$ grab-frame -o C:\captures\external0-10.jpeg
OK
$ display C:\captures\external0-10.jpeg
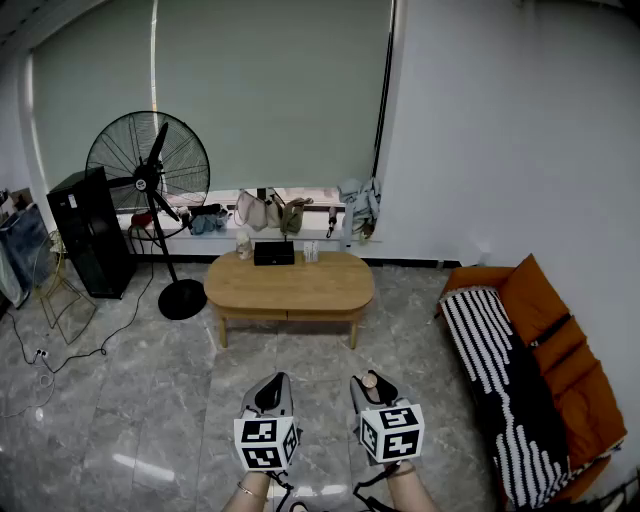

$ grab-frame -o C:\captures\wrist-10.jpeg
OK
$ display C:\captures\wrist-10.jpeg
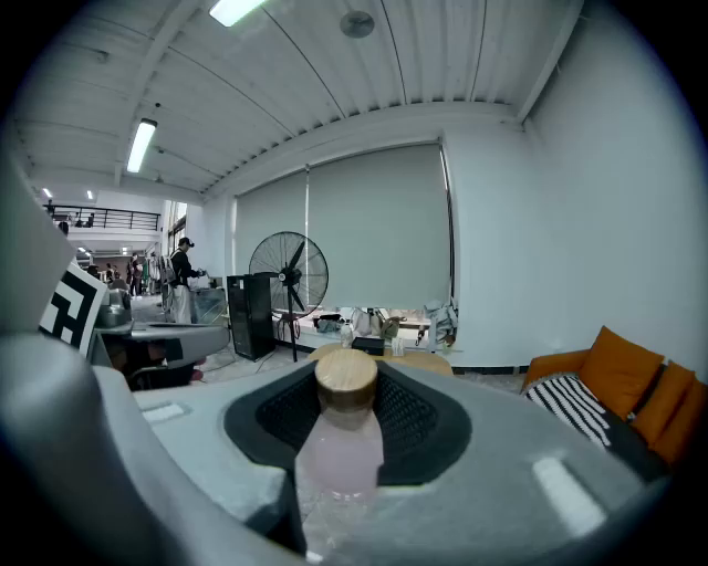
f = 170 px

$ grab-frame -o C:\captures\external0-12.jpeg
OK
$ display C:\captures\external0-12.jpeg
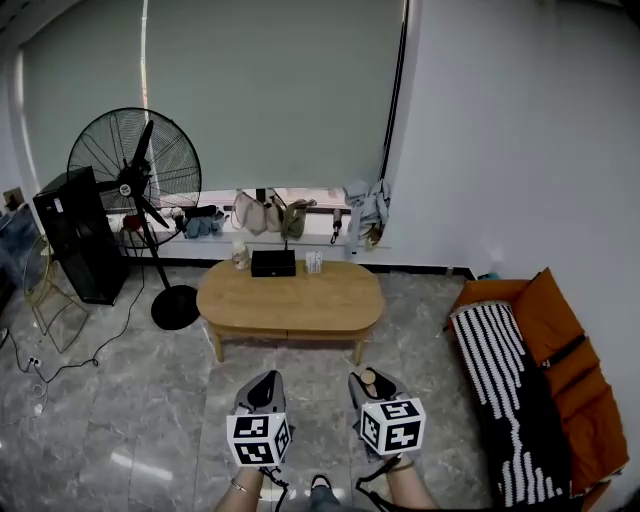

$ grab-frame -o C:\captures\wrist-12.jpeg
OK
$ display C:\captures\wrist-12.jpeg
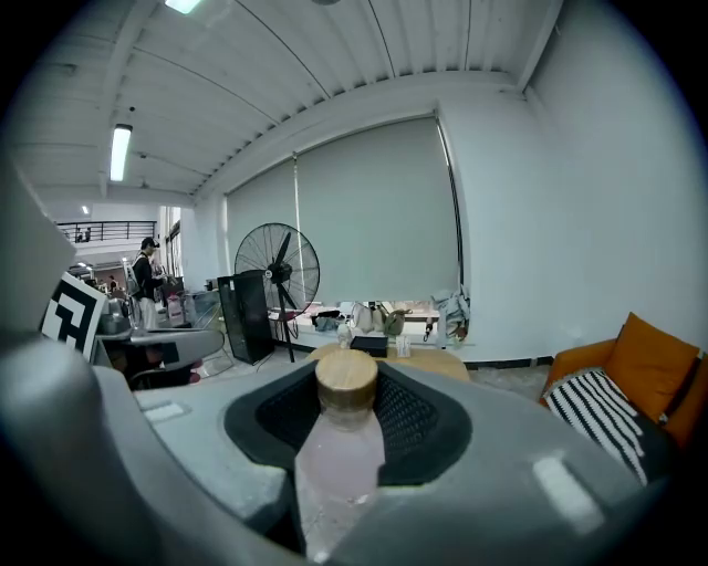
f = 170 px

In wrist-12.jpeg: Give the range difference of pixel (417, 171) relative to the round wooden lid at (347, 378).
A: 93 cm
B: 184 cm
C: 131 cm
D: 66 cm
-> C: 131 cm
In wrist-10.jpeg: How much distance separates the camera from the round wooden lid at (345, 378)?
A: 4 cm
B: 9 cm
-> B: 9 cm
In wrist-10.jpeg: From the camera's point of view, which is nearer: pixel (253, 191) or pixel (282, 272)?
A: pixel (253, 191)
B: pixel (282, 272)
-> B: pixel (282, 272)
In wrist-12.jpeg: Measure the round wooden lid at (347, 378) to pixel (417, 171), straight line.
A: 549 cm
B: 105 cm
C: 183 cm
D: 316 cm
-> C: 183 cm
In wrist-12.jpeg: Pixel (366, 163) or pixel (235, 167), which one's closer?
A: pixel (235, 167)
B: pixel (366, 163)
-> B: pixel (366, 163)
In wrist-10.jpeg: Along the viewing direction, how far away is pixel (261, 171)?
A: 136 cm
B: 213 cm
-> B: 213 cm
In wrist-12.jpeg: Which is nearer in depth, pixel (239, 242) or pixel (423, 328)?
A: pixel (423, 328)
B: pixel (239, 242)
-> A: pixel (423, 328)
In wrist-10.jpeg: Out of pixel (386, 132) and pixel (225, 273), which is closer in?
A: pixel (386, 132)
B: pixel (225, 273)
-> A: pixel (386, 132)
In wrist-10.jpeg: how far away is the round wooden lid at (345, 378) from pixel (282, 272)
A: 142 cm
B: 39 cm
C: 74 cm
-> A: 142 cm
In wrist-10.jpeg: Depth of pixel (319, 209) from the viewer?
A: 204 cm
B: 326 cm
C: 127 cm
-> A: 204 cm
